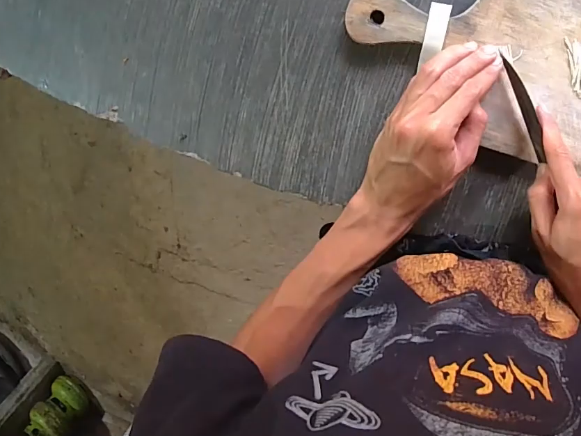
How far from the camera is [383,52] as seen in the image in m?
0.331

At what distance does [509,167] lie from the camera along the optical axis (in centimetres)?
33.4

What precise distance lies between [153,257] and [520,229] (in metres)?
1.566

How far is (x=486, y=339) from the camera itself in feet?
0.815

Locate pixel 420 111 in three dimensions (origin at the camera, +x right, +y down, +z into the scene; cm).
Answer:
(9.1, -7.5, 28.5)

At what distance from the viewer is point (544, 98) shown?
294 mm

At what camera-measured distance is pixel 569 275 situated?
0.275 m

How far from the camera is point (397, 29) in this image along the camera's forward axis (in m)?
0.309

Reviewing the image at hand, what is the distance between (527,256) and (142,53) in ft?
1.394

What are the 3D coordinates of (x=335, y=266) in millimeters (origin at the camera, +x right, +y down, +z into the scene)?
(37, 40, 358)

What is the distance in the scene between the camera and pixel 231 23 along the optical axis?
360mm

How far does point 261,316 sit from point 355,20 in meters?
0.269

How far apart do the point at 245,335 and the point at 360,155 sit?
0.646 ft

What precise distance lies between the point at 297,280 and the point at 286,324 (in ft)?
0.138

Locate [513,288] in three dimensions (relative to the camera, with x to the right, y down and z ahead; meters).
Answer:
(0.157, 0.055, 0.277)

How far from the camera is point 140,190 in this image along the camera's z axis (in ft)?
5.215

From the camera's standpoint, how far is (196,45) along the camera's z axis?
1.230ft
